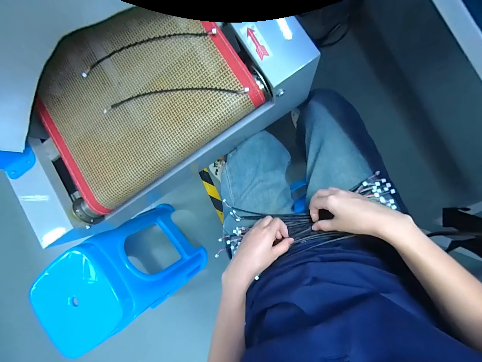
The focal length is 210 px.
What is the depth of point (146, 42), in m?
0.388
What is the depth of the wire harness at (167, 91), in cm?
38.7
